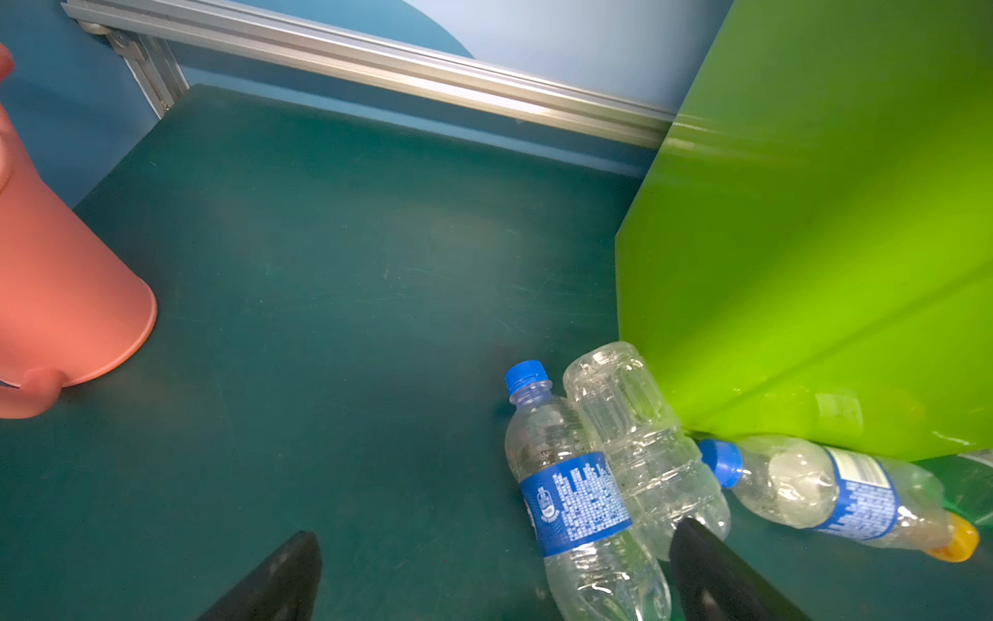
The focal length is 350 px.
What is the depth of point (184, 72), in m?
0.384
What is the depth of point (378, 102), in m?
0.398
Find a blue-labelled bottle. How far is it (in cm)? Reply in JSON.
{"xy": [605, 574], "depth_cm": 18.1}
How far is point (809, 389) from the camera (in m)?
0.194
